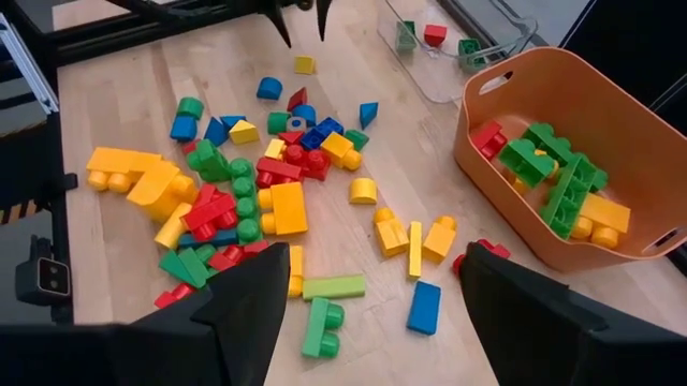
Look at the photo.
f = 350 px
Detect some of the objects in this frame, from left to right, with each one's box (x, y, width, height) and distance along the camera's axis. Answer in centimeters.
1. yellow toy block: [86, 147, 76, 46], 48.2 cm
2. yellow toy block: [127, 161, 71, 61], 43.4 cm
3. blue toy block: [170, 116, 28, 27], 53.0 cm
4. yellow toy block: [229, 120, 31, 25], 52.0 cm
5. blue toy block: [257, 77, 25, 24], 57.0 cm
6. yellow toy block: [258, 182, 50, 53], 45.2 cm
7. yellow toy block: [294, 56, 22, 19], 60.8 cm
8. green toy block: [302, 298, 43, 60], 39.6 cm
9. green toy block: [303, 274, 62, 26], 42.4 cm
10. yellow toy block: [321, 132, 41, 38], 49.5 cm
11. yellow toy block: [349, 178, 28, 27], 47.5 cm
12. blue toy block: [360, 102, 19, 28], 53.0 cm
13. yellow toy block: [374, 208, 35, 49], 43.5 cm
14. clear plastic container: [377, 0, 160, 103], 60.7 cm
15. blue toy block: [407, 281, 34, 55], 40.1 cm
16. yellow toy block: [408, 221, 14, 59], 43.2 cm
17. yellow toy block: [423, 216, 34, 48], 43.8 cm
18. red toy block: [424, 25, 24, 22], 62.4 cm
19. orange plastic bin: [454, 47, 233, 225], 42.9 cm
20. green toy block: [499, 138, 56, 50], 46.4 cm

